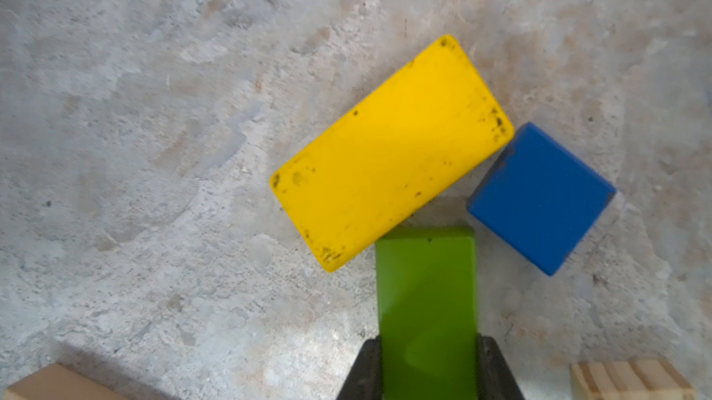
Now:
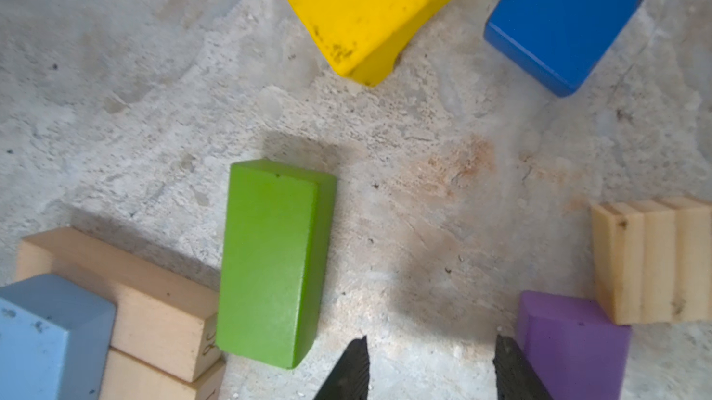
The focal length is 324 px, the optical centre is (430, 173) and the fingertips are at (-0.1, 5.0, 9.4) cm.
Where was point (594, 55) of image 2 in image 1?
[569, 246]
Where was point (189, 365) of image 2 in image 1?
out of view
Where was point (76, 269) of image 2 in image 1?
out of view
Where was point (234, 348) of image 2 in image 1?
out of view
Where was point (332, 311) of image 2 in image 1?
out of view
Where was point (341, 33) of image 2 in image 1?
[330, 238]
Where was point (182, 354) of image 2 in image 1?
out of view
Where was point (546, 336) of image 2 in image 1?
out of view
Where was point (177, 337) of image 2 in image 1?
out of view
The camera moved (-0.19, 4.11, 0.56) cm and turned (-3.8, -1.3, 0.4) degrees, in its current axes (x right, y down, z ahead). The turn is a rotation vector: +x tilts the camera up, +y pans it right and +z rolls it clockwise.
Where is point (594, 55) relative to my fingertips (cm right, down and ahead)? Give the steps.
Same point in image 1: (569, 246)
Lens distortion: small
With the camera's turn undone = (569, 246) rotated by (3.8, 1.3, -0.4) degrees = (576, 223)
Disparity in y = 223 - 55 = 168 px
Pixels from centre = 223 - 173 = 50 px
Depth = (focal length × move down - pixels from centre × move ahead) / disparity = (324 × 4.11 - 50 × 0.56) / 168 = (1331.64 - 28) / 168 = 1303.64 / 168 = 7.8 cm
Right of the camera = (x - centre x) × depth / focal length = (594 - 430) × 7.8 / 324 = 3.9 cm
Down from the camera = (y - centre y) × depth / focal length = (55 - 173) × 7.8 / 324 = -2.8 cm
From the fingertips = (right, down, depth) - fingertips = (3.9, -2.8, 7.8) - (-0.1, 5.0, 9.4) = (4.0, -7.8, -1.6) cm
Between the fingers? no
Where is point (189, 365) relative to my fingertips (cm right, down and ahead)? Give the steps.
Same point in image 1: out of view, so can't triangulate
Depth ≈ 11.2 cm
Right of the camera ≈ -8.3 cm
Down from the camera ≈ 6.2 cm
From the fingertips = (right, down, depth) - fingertips = (-8.3, 6.2, 11.2) - (-0.1, 5.0, 9.4) = (-8.2, 1.2, 1.8) cm
Between the fingers? no
